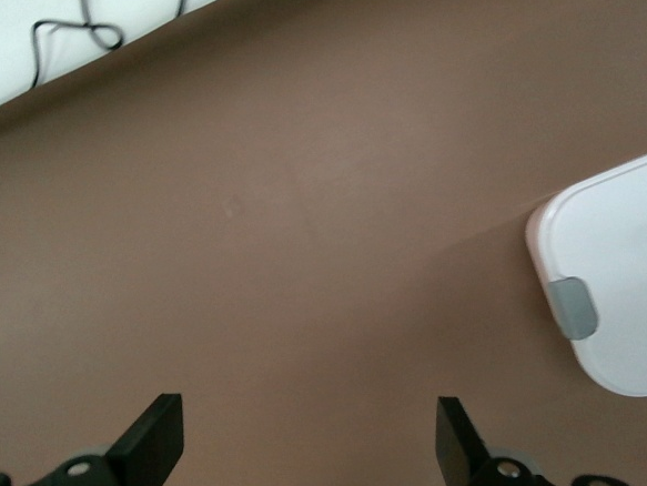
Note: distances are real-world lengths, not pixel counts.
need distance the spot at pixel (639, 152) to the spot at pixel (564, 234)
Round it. 21 centimeters
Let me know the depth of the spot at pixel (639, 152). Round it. 52 centimeters
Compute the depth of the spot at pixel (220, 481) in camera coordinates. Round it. 65 centimeters
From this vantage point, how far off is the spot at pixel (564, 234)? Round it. 42 centimeters
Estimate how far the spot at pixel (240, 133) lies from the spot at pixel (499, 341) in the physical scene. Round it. 45 centimeters
